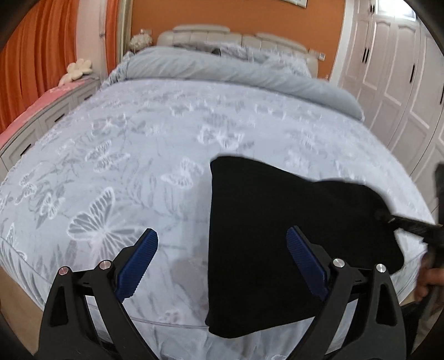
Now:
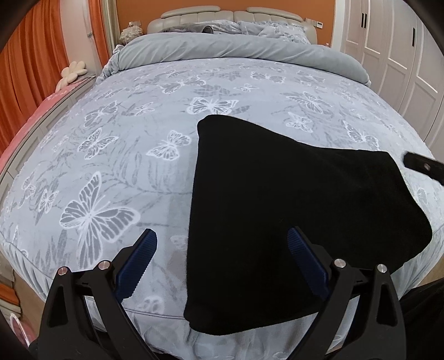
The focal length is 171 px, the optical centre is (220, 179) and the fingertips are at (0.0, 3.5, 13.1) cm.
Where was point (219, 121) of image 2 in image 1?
[230, 163]
